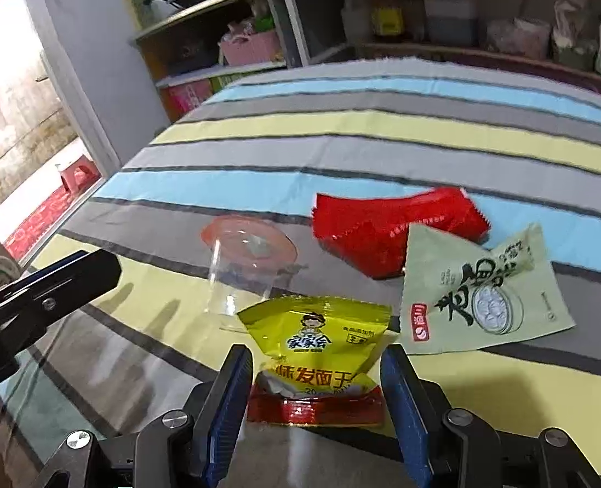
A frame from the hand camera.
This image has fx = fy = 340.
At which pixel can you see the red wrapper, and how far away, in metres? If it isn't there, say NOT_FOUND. (393, 231), 0.150 m
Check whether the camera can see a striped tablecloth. Yes.
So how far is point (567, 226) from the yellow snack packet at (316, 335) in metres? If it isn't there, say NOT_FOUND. 0.156 m.
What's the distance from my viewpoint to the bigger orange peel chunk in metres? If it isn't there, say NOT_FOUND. NOT_FOUND
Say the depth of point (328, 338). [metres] 0.111 m.
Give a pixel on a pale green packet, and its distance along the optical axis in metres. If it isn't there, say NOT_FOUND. (481, 297), 0.134 m
